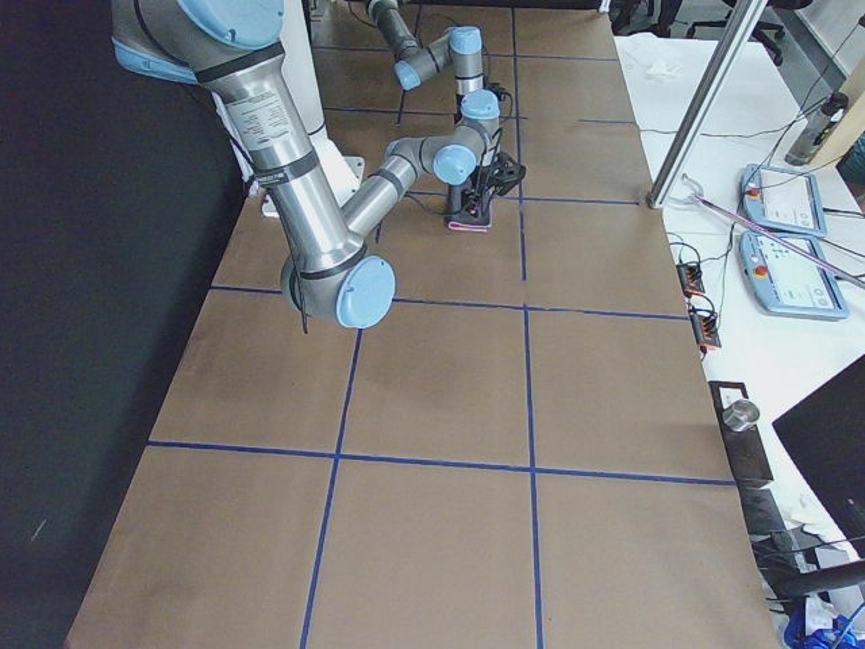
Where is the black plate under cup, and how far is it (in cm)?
(746, 452), 106.4 cm
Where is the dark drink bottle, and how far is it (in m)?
(834, 103), 1.557 m
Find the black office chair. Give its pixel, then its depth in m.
(758, 31), 1.011 m
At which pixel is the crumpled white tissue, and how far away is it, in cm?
(658, 72), 203.6 cm
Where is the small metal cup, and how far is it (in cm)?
(739, 415), 108.0 cm
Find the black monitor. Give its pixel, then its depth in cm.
(825, 430), 87.8 cm
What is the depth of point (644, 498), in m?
0.97
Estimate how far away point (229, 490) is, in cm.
98.1
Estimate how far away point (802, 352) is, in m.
1.28
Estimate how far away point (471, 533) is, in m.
0.94
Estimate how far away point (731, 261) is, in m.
1.46
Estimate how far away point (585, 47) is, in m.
1.96
